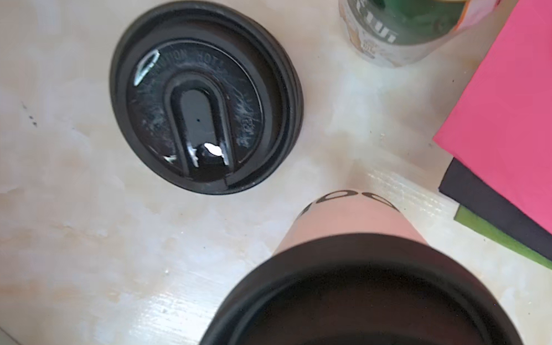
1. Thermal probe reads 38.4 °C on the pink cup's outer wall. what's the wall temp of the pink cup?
The pink cup's outer wall is at 38.4 °C.
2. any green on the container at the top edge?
Yes, it's partly green.
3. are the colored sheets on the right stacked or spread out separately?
They're stacked, overlapping each other.
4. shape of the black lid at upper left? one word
Round
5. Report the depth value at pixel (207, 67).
183 millimetres
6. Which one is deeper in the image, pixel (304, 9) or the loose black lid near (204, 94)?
pixel (304, 9)
